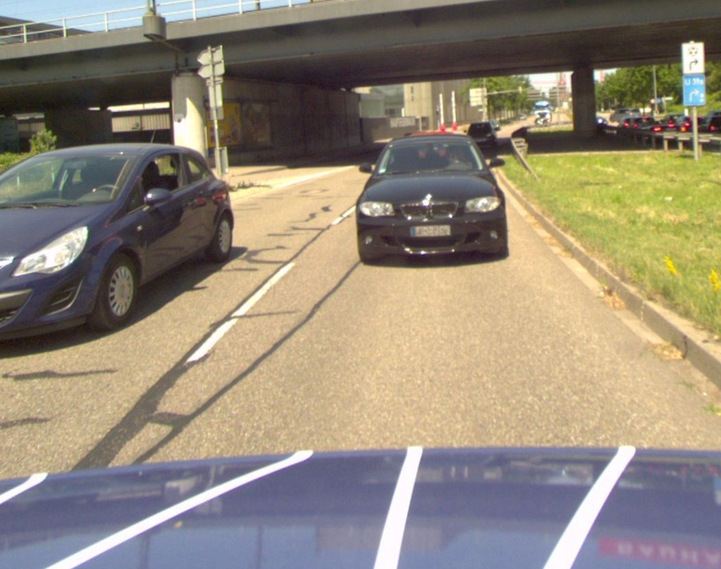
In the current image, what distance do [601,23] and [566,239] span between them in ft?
59.5

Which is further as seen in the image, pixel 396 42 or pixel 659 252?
pixel 396 42

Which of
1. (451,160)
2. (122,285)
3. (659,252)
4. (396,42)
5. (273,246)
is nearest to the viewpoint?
(122,285)

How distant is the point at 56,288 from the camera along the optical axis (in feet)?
15.8

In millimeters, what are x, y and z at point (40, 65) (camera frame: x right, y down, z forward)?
(-17243, -11808, 33827)

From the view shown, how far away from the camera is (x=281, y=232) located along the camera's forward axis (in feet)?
35.1

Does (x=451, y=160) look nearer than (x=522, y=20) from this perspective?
Yes

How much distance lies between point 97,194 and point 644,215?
25.1ft

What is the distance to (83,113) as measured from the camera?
205 ft

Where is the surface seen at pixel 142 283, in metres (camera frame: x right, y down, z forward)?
(-1.86, -0.05, 5.76)

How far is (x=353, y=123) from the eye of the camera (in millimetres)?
52438

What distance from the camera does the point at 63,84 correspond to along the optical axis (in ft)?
114

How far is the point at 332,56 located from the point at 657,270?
76.5 ft

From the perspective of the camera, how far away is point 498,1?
21.1 meters

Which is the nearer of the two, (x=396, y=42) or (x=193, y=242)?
(x=193, y=242)

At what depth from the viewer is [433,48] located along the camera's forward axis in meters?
25.3

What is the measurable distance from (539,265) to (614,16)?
18.8 metres

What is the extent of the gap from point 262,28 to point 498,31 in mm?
10042

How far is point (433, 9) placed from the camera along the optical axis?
72.7 feet

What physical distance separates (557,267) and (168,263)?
13.6ft

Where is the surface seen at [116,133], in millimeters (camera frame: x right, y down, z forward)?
(-25822, -16019, 67377)

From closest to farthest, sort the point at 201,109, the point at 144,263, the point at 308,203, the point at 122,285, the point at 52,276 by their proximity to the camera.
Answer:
the point at 52,276 < the point at 122,285 < the point at 144,263 < the point at 308,203 < the point at 201,109

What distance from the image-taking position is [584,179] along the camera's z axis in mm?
15046
